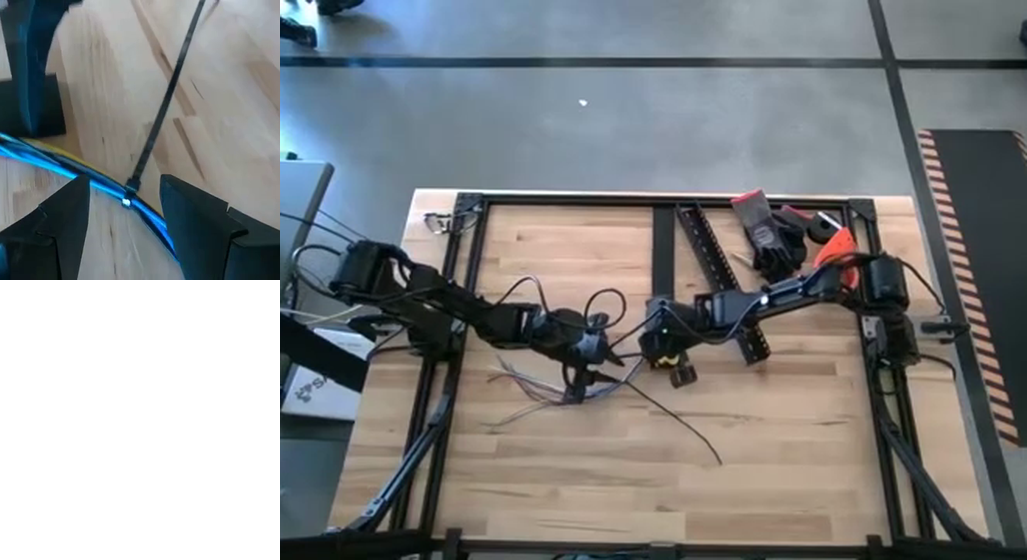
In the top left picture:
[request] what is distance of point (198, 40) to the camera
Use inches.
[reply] Roughly 9.4 inches.
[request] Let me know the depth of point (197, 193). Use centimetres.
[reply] Estimated at 8.8 centimetres.
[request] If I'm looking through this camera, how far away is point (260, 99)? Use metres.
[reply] Depth: 0.205 metres.
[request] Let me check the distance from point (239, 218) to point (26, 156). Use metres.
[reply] That's roughly 0.109 metres.
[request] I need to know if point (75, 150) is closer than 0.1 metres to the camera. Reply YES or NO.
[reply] NO
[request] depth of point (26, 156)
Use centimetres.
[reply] Close to 13.2 centimetres.
